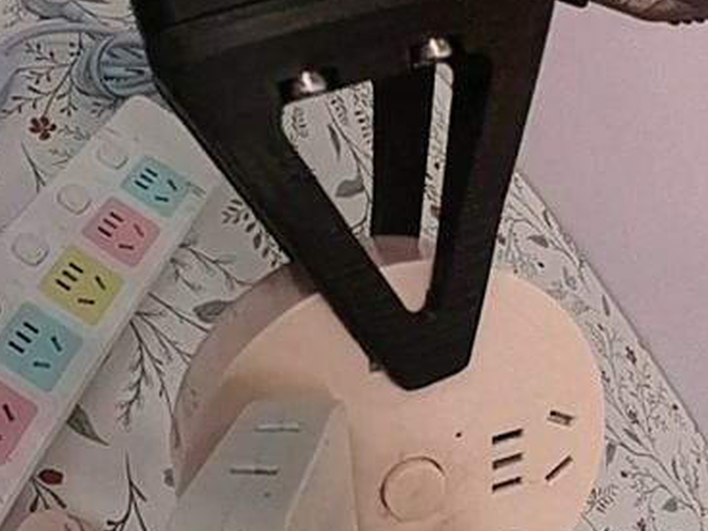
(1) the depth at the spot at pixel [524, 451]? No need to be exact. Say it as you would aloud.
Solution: one hundred forty millimetres
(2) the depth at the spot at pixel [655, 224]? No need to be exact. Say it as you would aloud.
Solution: six hundred six millimetres
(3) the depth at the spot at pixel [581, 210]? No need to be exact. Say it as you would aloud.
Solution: six hundred fifty-three millimetres
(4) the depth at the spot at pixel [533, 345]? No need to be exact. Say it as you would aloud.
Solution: one hundred thirty-five millimetres
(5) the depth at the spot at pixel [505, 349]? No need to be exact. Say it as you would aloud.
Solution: one hundred thirty-three millimetres
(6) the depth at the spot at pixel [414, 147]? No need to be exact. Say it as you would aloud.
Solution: one hundred fifty-two millimetres
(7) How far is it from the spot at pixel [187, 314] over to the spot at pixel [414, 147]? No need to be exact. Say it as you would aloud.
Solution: two hundred forty-one millimetres
